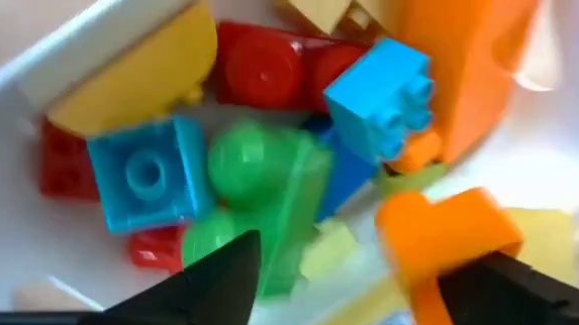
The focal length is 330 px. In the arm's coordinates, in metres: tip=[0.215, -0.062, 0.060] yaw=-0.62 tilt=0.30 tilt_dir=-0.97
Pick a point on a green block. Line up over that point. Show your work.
Green block: pixel (262, 192)
Spot straight below the gripper: (325, 208)
Offset right in the image ≈ -0.025 m
Offset up in the image ≈ 0.014 m
Image right, in the arm's axes = (cos(yaw), sin(yaw)) = (cos(-0.62), sin(-0.62)) = (0.814, -0.581)
Image up, in the arm's axes = (-sin(yaw), cos(yaw)) = (0.581, 0.814)
Move = offset right × image right + offset up × image up = -0.025 × (0.814, -0.581) + 0.014 × (0.581, 0.814) = (-0.012, 0.026) m
New position = tip + move = (0.215, -0.062) + (-0.012, 0.026) = (0.203, -0.036) m
Length of the move = √((-0.012)² + 0.026²) = 0.029 m
Already lined up (within 0.02 m)? 0.029 ≥ 0.02, so no
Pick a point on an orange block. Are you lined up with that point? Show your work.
Orange block: pixel (442, 240)
Spot straight below the gripper: (325, 208)
Offset right in the image ≈ 0.017 m
Offset up in the image ≈ 0.014 m (as if seen from straight overhead; perspective puts the point's pixel below the landing spot)
Image right, in the arm's axes = (cos(yaw), sin(yaw)) = (cos(-0.62), sin(-0.62)) = (0.814, -0.581)
Image up, in the arm's axes = (-sin(yaw), cos(yaw)) = (0.581, 0.814)
Move = offset right × image right + offset up × image up = 0.017 × (0.814, -0.581) + 0.014 × (0.581, 0.814) = (0.022, 0.002) m
New position = tip + move = (0.215, -0.062) + (0.022, 0.002) = (0.237, -0.060) m
Length of the move = √(0.022² + 0.002²) = 0.022 m
Lined up (within 0.02 m)? 0.022 ≥ 0.02, so no
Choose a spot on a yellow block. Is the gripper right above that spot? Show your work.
Yellow block: pixel (141, 75)
Spot straight below the gripper: (325, 208)
Offset right in the image ≈ -0.059 m
Offset up in the image ≈ 0.051 m
Image right, in the arm's axes = (cos(yaw), sin(yaw)) = (cos(-0.62), sin(-0.62)) = (0.814, -0.581)
Image up, in the arm's axes = (-sin(yaw), cos(yaw)) = (0.581, 0.814)
Move = offset right × image right + offset up × image up = -0.059 × (0.814, -0.581) + 0.051 × (0.581, 0.814) = (-0.018, 0.076) m
New position = tip + move = (0.215, -0.062) + (-0.018, 0.076) = (0.197, 0.014) m
Length of the move = √((-0.018)² + 0.076²) = 0.078 m
Lined up (within 0.02 m)? 0.078 ≥ 0.02, so no
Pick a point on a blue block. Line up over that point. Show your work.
Blue block: pixel (145, 182)
Spot straight below the gripper: (325, 208)
Offset right in the image ≈ -0.062 m
Offset up in the image ≈ 0.020 m
Image right, in the arm's axes = (cos(yaw), sin(yaw)) = (cos(-0.62), sin(-0.62)) = (0.814, -0.581)
Image up, in the arm's axes = (-sin(yaw), cos(yaw)) = (0.581, 0.814)
Move = offset right × image right + offset up × image up = -0.062 × (0.814, -0.581) + 0.020 × (0.581, 0.814) = (-0.039, 0.052) m
New position = tip + move = (0.215, -0.062) + (-0.039, 0.052) = (0.176, -0.010) m
Length of the move = √((-0.039)² + 0.052²) = 0.065 m
Already lined up (within 0.02 m)? 0.065 ≥ 0.02, so no
